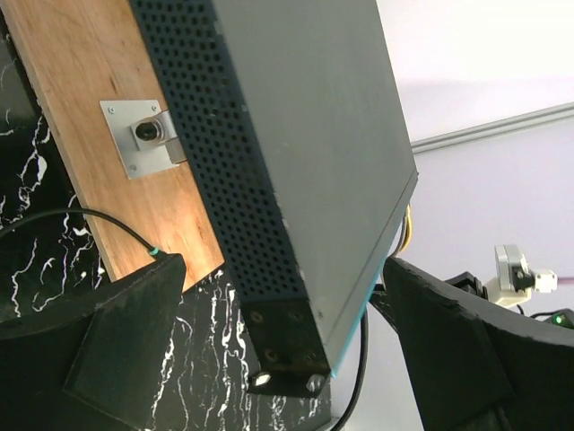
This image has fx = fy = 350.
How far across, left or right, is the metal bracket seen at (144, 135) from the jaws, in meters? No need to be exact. left: 0.18
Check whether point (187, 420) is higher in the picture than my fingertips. no
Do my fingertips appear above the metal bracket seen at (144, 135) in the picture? no
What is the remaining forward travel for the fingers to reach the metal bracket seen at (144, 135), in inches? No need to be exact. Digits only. 11
